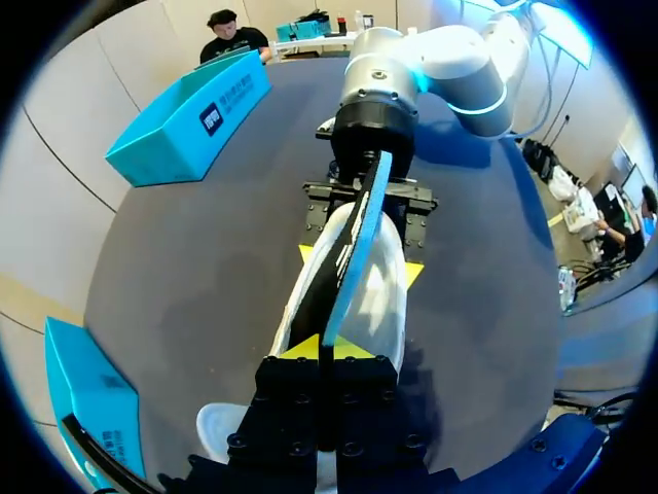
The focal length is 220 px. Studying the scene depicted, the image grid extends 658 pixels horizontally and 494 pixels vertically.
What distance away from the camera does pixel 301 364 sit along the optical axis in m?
0.08

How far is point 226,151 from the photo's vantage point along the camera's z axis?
0.37 meters

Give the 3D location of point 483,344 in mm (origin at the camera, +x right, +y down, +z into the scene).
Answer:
(184, 108, 190)

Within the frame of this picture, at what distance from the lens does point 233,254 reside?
0.27 metres

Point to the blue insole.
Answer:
(358, 244)

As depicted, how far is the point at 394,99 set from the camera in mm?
176

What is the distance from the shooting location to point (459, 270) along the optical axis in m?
0.23

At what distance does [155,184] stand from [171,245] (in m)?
0.22

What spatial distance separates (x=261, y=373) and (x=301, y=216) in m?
0.23

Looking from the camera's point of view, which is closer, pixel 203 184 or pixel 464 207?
pixel 464 207

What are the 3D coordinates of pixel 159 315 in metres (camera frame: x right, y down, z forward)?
(-0.255, 0.097, 0.249)

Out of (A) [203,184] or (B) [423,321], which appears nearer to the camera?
(B) [423,321]

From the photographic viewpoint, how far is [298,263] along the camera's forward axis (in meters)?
0.26

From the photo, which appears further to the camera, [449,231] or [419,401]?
[449,231]

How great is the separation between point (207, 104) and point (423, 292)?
0.47m

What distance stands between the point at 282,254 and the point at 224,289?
0.09 meters

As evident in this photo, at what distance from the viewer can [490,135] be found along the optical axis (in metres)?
0.21

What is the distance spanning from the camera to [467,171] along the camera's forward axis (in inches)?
11.35
